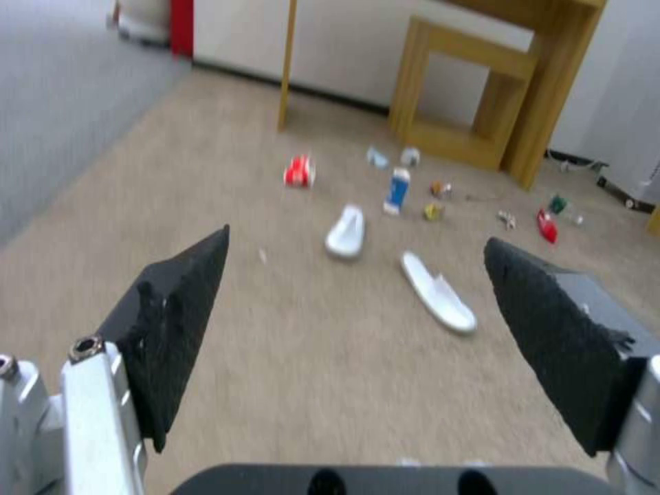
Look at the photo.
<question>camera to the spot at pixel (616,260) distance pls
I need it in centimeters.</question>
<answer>approximately 139.5cm</answer>
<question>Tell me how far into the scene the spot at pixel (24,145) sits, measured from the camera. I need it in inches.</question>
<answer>approximately 40.3in</answer>
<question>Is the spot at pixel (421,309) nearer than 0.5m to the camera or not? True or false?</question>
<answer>false</answer>
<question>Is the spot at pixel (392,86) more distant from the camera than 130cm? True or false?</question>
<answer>true</answer>
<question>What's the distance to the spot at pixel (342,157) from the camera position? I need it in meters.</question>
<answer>approximately 1.520m</answer>
